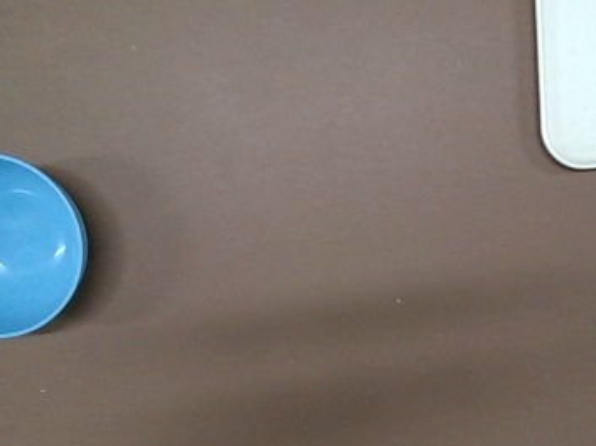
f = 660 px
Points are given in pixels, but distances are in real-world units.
Going straight from the spot at (262, 176) to the spot at (252, 411) covers 19.2cm.
In camera coordinates, the spot at (331, 174) has a depth of 52.2cm.
The Euclidean distance from the spot at (475, 43) to the spot at (438, 289) measures 19.5cm.
distance from the spot at (331, 174) to the spot at (103, 416) is roughly 27.3cm
From the lens, the spot at (262, 176) is about 52.4cm away.
Seen from the camera, the spot at (103, 416) lies at a depth of 54.1cm.
The spot at (438, 289) appears at a camera distance of 52.3cm.
By my estimate, the spot at (475, 43) is 51.1cm from the camera.
